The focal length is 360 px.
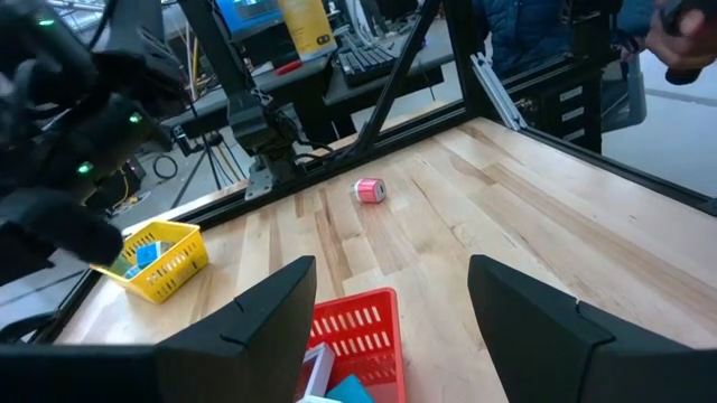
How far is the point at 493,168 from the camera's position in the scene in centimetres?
48.4

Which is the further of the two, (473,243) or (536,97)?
(536,97)

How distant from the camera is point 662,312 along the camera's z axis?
0.815 ft

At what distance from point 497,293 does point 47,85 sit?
0.323 m

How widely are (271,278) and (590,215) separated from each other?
35.9 centimetres

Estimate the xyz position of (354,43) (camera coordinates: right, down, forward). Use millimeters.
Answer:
(-24, -530, 1184)

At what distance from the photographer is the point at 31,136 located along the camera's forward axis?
25.0 centimetres

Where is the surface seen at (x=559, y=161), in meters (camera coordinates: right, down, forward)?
(0.245, -0.053, 0.447)

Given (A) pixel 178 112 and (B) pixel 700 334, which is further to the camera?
(A) pixel 178 112

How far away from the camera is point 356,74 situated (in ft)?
2.918

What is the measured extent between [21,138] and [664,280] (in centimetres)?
46.9

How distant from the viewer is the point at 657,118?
1866 mm

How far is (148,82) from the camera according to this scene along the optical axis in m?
0.330

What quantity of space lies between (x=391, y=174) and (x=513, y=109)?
0.216 m

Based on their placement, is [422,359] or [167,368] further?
[422,359]

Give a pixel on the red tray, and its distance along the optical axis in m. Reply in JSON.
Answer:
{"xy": [357, 329], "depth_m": 0.290}

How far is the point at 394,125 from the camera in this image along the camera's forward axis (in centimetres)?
68.3

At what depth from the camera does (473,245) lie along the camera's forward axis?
1.222 ft
